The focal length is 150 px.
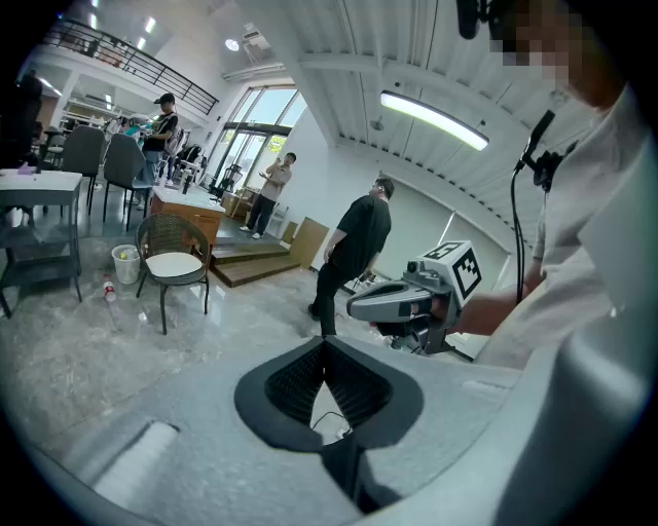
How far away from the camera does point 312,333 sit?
159.1 centimetres

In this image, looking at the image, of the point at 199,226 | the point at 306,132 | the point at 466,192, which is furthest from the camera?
the point at 306,132

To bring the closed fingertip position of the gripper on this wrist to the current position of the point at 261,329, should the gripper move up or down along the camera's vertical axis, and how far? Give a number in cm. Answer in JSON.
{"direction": "down", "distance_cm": 56.2}

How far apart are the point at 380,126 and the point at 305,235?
2413mm

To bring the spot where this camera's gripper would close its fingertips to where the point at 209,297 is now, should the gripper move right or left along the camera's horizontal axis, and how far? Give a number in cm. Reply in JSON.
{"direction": "left", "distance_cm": 113.8}

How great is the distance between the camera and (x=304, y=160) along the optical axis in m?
3.257

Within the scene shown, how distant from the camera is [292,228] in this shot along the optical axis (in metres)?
3.407

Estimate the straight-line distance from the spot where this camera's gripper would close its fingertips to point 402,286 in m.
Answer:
0.126

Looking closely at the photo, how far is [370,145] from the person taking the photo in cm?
279.0

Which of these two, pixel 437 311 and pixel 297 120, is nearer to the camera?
pixel 437 311

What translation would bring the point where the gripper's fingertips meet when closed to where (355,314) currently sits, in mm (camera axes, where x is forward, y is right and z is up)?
(66, 25, -9)

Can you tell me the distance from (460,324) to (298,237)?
131.62 inches

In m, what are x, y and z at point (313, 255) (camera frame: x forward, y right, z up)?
(3.305, -0.308, 0.143)

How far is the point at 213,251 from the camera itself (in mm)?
1647

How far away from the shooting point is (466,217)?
2537 millimetres

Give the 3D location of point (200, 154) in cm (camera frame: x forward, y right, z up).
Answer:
(413.5, -472.4, 402.7)

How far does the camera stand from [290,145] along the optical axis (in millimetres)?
3322

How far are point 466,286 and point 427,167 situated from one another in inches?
138.97

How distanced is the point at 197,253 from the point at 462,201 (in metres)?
4.569

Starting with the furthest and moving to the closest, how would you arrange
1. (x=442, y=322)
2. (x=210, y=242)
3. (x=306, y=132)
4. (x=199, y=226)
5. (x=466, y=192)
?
(x=306, y=132), (x=466, y=192), (x=210, y=242), (x=199, y=226), (x=442, y=322)

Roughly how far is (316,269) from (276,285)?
1.331 meters

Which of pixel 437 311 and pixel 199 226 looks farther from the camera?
pixel 199 226

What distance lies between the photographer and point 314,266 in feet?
11.045

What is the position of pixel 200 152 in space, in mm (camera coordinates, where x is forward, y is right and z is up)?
(4132, -4755, 4132)

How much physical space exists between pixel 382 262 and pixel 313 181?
2348 millimetres

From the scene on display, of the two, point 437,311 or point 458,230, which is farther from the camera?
point 458,230

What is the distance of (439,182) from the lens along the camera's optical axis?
2560 mm
